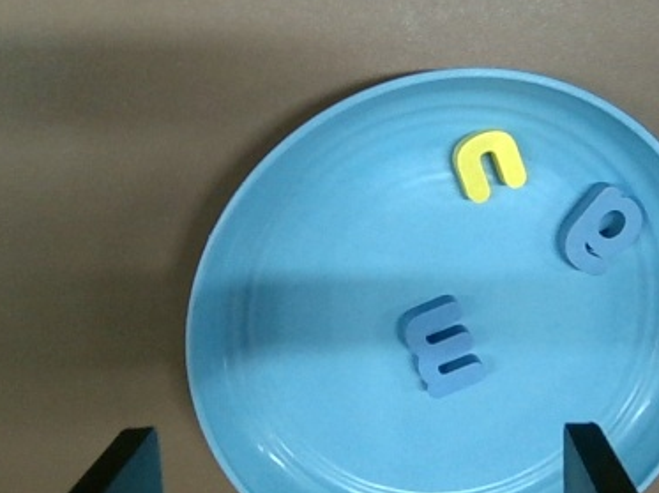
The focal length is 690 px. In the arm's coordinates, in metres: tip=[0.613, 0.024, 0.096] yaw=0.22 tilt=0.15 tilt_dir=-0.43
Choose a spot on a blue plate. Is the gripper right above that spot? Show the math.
Blue plate: pixel (352, 227)
Where the gripper would land: (347, 293)
Offset right in the picture ≈ 0.003 m
Offset up in the picture ≈ 0.025 m
Picture right, in the arm's axes = (cos(yaw), sin(yaw)) = (cos(0.22), sin(0.22)) = (0.976, 0.218)
Picture up, in the arm's axes = (-sin(yaw), cos(yaw)) = (-0.218, 0.976)
Move = offset right * picture right + offset up * picture up = 0.003 * (0.976, 0.218) + 0.025 * (-0.218, 0.976) = (-0.003, 0.025) m
New position = tip + move = (0.613, 0.024) + (-0.003, 0.025) = (0.610, 0.049) m
Distance to move = sqrt((-0.003)^2 + 0.025^2) = 0.025 m
Lined up (within 0.02 m)? 0.025 >= 0.02, so no
